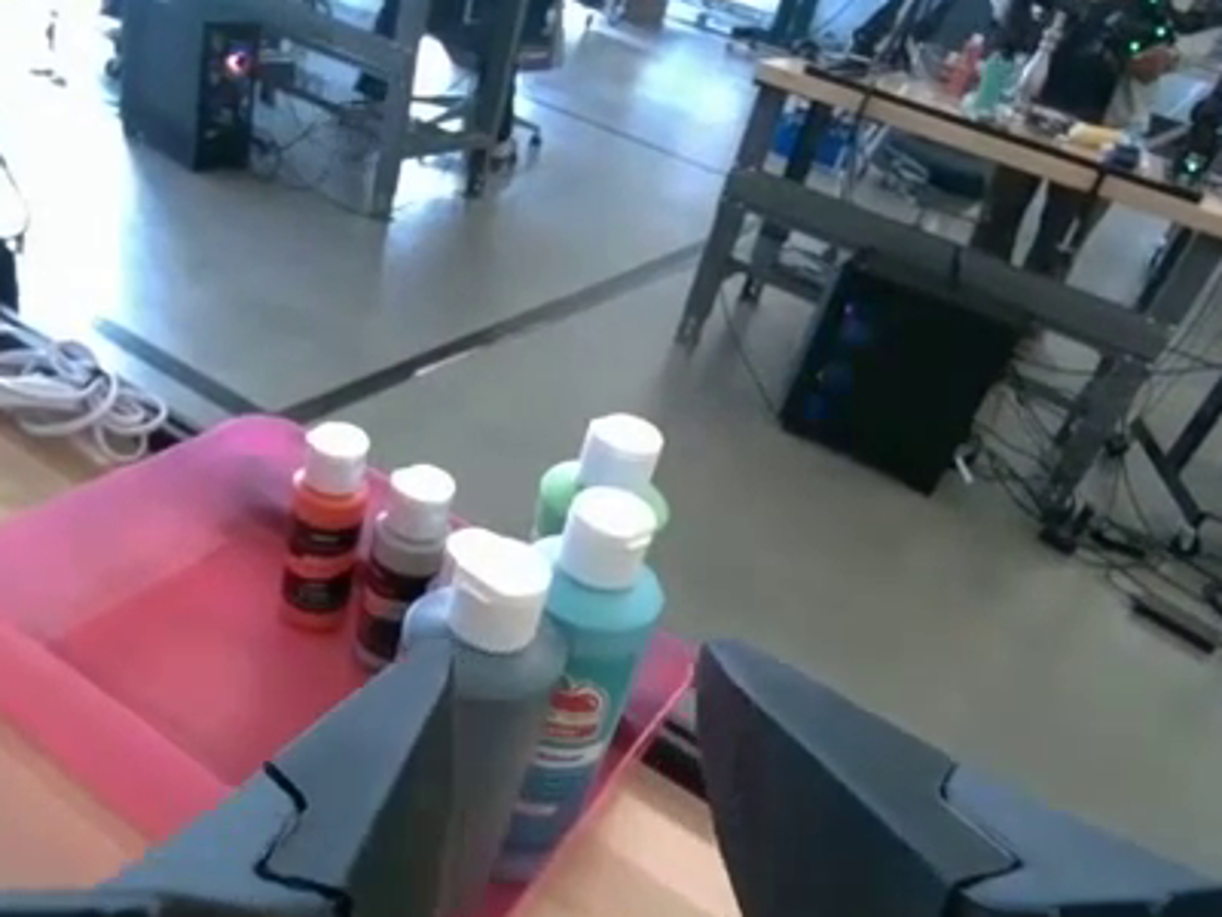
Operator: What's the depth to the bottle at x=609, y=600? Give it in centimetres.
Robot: about 31.8 centimeters
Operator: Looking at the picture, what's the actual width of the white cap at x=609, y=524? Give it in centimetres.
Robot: about 2.6 centimeters
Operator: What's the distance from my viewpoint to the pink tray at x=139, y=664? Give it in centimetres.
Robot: about 43.7 centimeters
